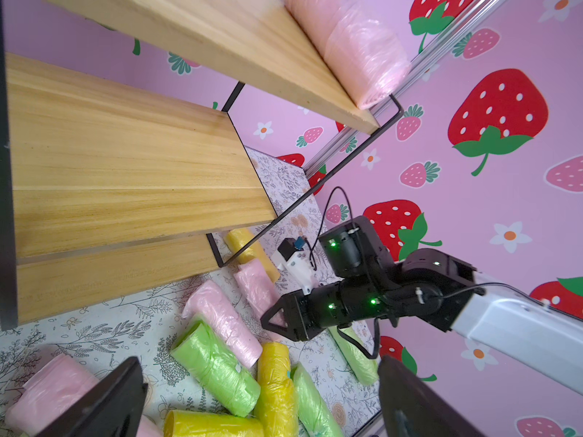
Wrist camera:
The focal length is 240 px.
**Question:** To swap the places of the pink roll @ <360, 49> and the yellow plastic roll @ <241, 235>, which way in the image must the yellow plastic roll @ <241, 235> move, right or left?
**Answer:** right

**Question:** If the green roll @ <199, 351> and the pink roll @ <360, 49> swapped places, which way would the pink roll @ <360, 49> have to move across the image, right or left?
**Answer:** left

**Question:** Of the pink roll @ <360, 49> and the yellow plastic roll @ <241, 235>, is the pink roll @ <360, 49> the one that isn't nearer the camera?
**Answer:** no

**Question:** Which way, left or right, should the green roll @ <199, 351> be pushed, as seen from the camera, to bring it to the middle of the picture?
**Answer:** right

**Question:** If this image were spun half a turn, would the gripper appear left of the yellow plastic roll @ <241, 235>?
**Answer:** yes

